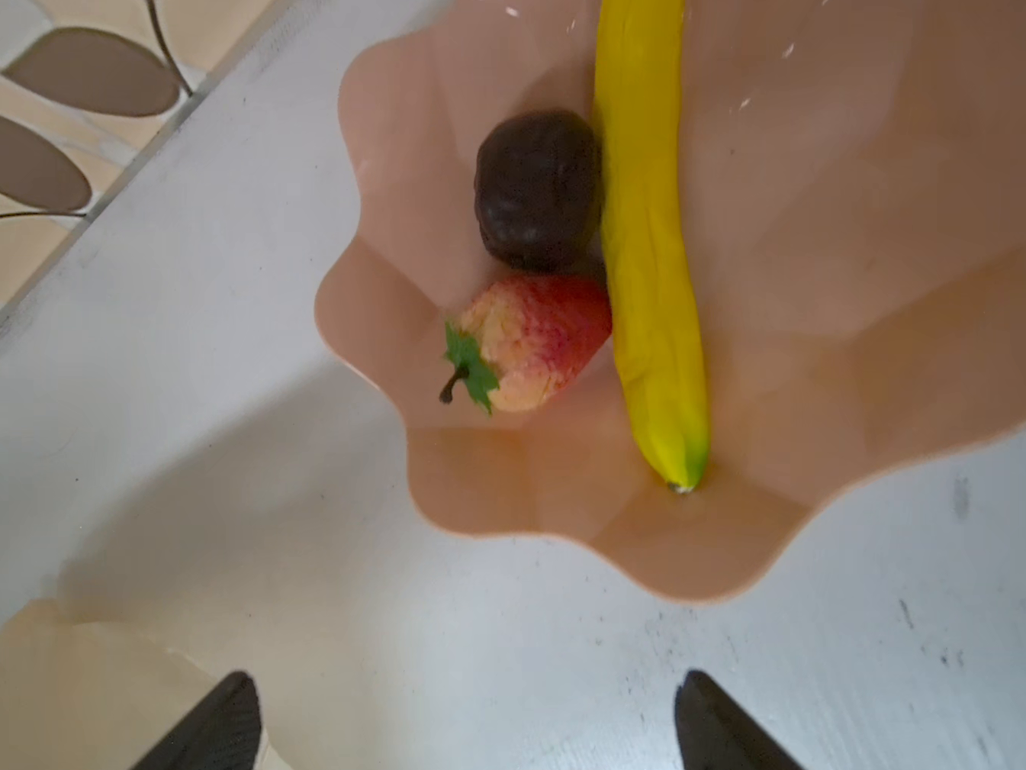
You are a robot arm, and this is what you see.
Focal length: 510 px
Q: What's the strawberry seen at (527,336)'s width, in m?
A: Approximately 0.064 m.
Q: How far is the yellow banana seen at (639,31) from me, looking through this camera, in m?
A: About 0.185 m from the camera.
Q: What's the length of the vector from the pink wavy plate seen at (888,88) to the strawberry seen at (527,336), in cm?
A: About 13.9 cm apart.
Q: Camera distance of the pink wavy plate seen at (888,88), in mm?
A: That's 168 mm.
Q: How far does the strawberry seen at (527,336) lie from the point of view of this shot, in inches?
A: Looks like 7.6 in.
